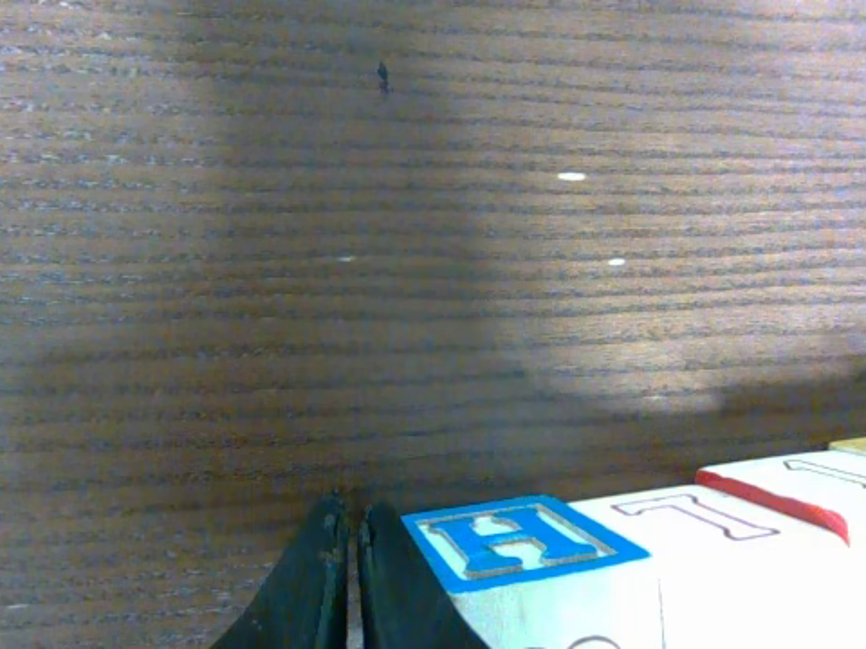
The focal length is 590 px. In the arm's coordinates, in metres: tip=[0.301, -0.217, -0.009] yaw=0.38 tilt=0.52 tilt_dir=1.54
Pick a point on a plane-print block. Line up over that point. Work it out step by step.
Plane-print block: at (549, 579)
Going straight down, the gripper lands at: (342, 528)
Error right in the picture ≈ 0.021 m
Error up in the picture ≈ 0.001 m
Picture right, in the arm's axes = (cos(yaw), sin(yaw)) = (cos(0.38), sin(0.38)) = (0.929, 0.371)
Picture up, in the arm's axes = (-sin(yaw), cos(yaw)) = (-0.371, 0.929)
Move = error right × picture right + error up × picture up = 0.021 × (0.929, 0.371) + 0.001 × (-0.371, 0.929) = (0.019, 0.009) m
Target = tip + move = (0.301, -0.217) + (0.019, 0.009) = (0.320, -0.208) m
Length of the move = √(0.019² + 0.009²) = 0.021 m
Lined up before moving (within 0.02 m)? 0.021 ≥ 0.02, so no
